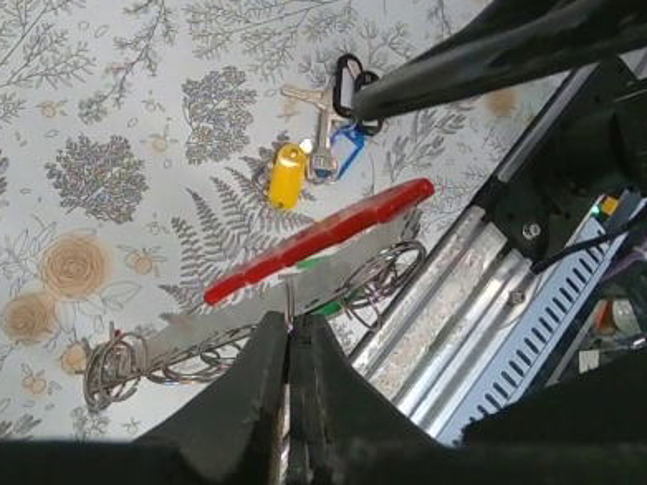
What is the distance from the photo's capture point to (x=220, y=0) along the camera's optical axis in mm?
448

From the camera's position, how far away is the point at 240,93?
1.471 feet

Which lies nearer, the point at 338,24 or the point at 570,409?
the point at 570,409

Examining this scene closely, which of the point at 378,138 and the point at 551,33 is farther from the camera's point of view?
the point at 378,138

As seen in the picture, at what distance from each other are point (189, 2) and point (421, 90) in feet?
1.224

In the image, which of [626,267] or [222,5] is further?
[626,267]

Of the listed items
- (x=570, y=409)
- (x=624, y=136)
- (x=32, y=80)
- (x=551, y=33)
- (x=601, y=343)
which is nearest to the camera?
(x=551, y=33)

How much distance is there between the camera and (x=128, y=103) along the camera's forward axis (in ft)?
1.376

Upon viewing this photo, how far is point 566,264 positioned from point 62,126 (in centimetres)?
40.5

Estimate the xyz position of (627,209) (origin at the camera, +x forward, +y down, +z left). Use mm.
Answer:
(574, -29, -268)

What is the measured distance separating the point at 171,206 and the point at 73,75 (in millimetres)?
104

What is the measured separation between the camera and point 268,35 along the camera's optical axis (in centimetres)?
45.9

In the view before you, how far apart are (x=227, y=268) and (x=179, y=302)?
0.039 metres

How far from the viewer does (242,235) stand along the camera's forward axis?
0.441m

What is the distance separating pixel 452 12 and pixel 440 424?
32.4 cm

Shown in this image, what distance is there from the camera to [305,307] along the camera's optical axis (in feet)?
0.487

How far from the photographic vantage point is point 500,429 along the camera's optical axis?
144 millimetres

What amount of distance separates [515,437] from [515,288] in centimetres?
39.8

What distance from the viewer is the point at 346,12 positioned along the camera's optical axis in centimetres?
48.4

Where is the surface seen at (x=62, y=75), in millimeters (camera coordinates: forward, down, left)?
(405, -107, 168)

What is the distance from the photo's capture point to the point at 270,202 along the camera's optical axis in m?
0.448

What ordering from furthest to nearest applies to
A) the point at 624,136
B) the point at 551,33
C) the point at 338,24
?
the point at 338,24, the point at 624,136, the point at 551,33

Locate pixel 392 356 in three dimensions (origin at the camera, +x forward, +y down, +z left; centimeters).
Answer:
(47.7, 8.4, -5.1)
